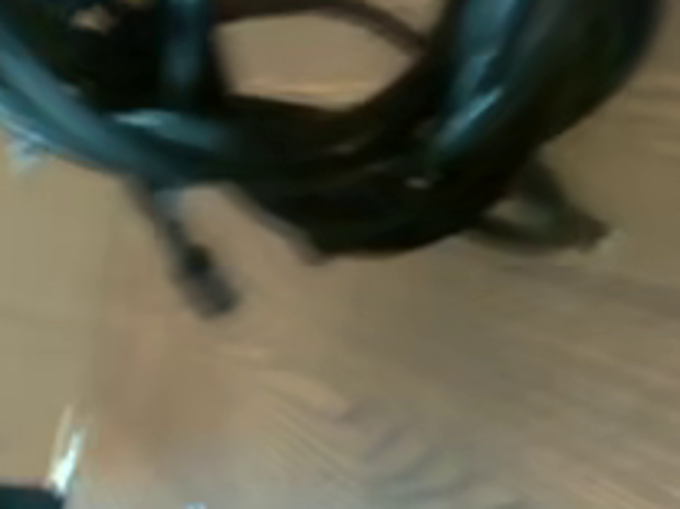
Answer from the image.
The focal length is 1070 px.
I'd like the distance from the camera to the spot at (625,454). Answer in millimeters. 375 mm
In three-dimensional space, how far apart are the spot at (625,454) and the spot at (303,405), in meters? 0.239 m
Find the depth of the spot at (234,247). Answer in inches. 27.5 in
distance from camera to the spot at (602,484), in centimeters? 38.2 cm
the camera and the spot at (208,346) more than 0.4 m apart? Yep
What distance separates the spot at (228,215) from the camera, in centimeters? 71.9 cm
